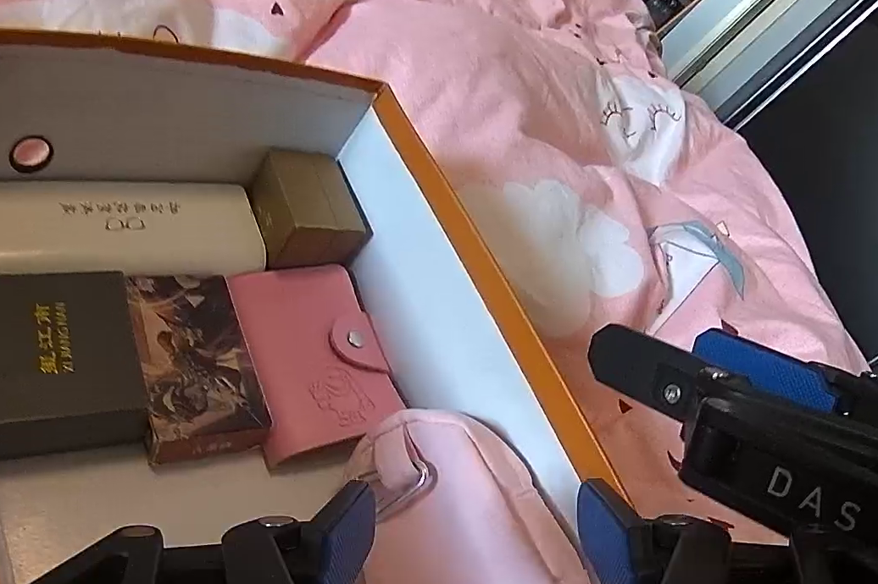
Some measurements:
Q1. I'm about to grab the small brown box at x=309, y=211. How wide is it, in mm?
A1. 55 millimetres.

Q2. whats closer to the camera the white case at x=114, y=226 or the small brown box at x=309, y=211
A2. The white case.

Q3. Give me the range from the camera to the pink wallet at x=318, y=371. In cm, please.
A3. 30.8 centimetres.

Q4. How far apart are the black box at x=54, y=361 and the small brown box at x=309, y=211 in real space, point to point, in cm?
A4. 15.3 centimetres.

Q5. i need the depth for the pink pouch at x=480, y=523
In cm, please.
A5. 23.9 centimetres.

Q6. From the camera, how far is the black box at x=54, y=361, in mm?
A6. 213 millimetres.

